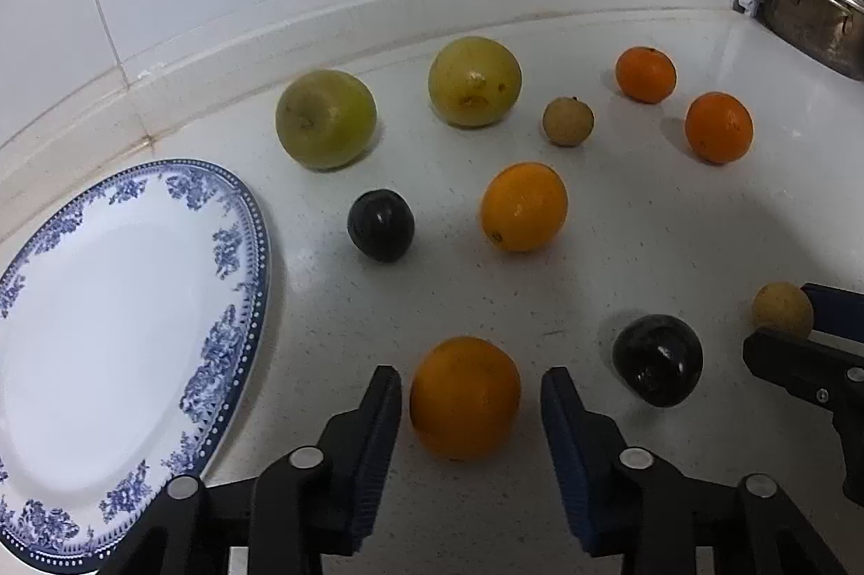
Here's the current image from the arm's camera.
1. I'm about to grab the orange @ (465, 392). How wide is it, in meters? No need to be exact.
0.03 meters
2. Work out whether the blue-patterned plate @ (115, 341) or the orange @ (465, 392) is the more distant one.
The blue-patterned plate
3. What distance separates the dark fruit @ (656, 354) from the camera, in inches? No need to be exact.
5 inches
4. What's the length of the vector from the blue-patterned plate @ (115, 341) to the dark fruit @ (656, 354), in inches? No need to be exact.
8 inches
